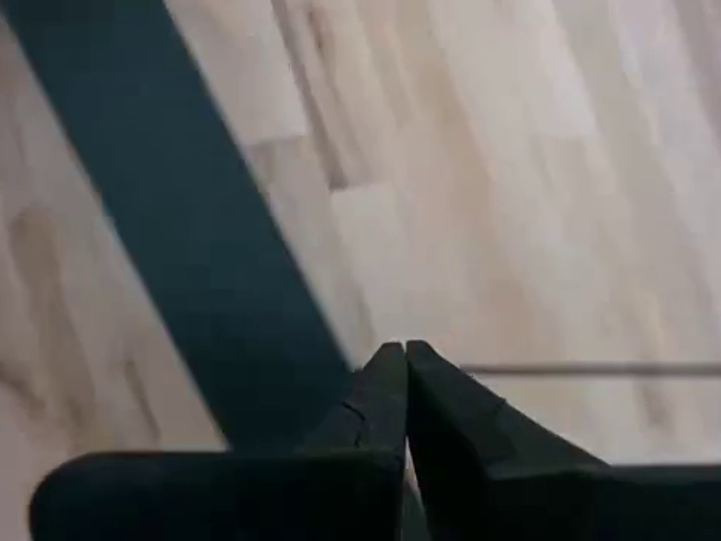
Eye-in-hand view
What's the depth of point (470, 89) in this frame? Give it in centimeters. 27.3
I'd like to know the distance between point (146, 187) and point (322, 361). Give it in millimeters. 108
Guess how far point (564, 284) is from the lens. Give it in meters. 0.268
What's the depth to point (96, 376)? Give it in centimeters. 19.1
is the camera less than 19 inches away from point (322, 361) yes
